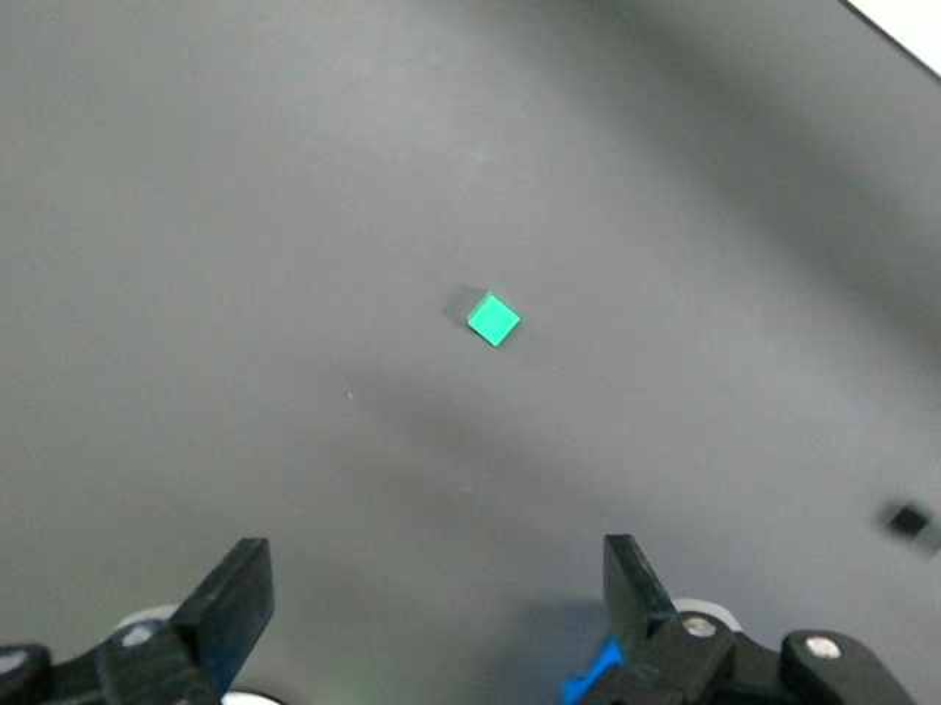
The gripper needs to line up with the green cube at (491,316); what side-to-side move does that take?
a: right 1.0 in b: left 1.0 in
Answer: a
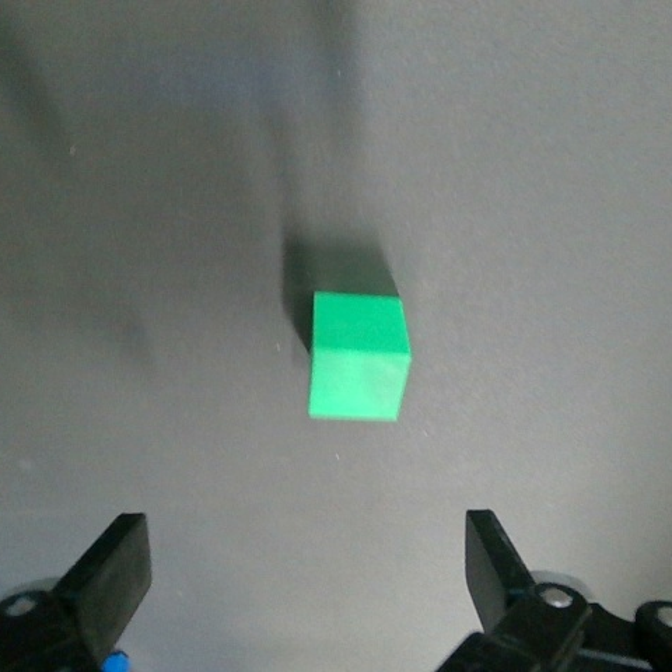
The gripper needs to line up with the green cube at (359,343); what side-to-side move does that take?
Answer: right 0.6 in
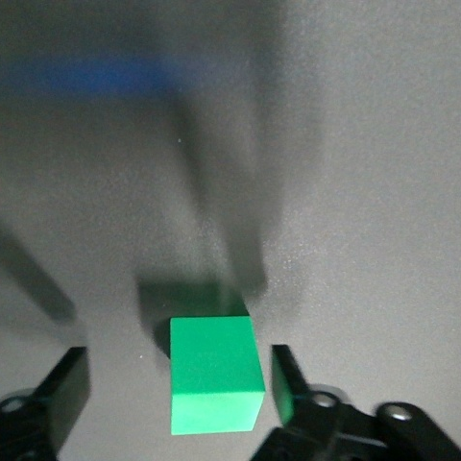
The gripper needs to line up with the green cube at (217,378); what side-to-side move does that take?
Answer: right 0.6 in
